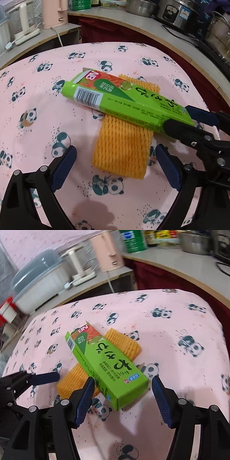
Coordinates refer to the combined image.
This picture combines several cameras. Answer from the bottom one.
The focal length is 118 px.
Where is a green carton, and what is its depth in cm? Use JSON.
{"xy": [103, 366], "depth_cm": 12.6}
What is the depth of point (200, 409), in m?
0.068
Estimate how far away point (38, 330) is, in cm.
33.8
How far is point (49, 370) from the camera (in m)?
0.201
